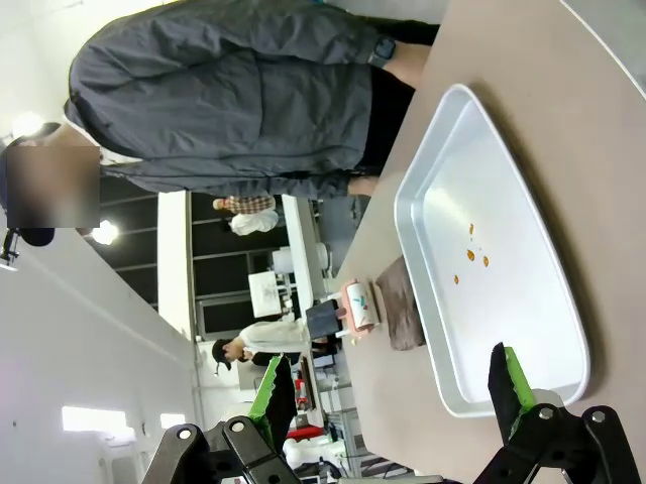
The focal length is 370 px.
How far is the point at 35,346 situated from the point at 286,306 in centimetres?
405.3

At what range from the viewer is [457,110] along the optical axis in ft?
1.315

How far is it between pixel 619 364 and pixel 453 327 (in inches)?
11.18

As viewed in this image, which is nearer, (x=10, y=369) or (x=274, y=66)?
(x=274, y=66)

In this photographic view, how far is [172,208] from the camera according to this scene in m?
6.157

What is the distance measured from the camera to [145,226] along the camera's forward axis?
19.341 ft

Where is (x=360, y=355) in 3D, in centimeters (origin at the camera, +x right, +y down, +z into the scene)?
(12.6, 29.8, 103.5)

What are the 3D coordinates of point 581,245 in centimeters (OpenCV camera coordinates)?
(21.9, -0.6, 25.1)

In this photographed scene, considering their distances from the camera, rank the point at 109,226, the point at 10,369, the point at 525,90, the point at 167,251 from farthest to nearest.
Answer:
1. the point at 167,251
2. the point at 109,226
3. the point at 10,369
4. the point at 525,90

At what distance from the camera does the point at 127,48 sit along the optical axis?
0.495m

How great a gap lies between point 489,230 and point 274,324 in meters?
2.347

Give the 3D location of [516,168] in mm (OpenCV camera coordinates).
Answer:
(183, -77, 300)

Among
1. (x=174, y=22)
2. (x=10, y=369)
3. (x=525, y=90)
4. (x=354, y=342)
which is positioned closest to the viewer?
(x=525, y=90)

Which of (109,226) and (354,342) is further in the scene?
(109,226)

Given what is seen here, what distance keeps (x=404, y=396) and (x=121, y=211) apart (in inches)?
251.85

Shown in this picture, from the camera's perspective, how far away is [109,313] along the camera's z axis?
2.933 m

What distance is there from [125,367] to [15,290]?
5.513 feet

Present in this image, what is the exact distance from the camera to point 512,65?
292mm

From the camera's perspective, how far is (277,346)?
255.5 centimetres

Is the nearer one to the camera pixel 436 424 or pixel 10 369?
pixel 436 424

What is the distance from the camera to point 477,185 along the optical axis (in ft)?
1.295

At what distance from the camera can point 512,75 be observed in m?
0.297

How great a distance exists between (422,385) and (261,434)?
60.3 cm
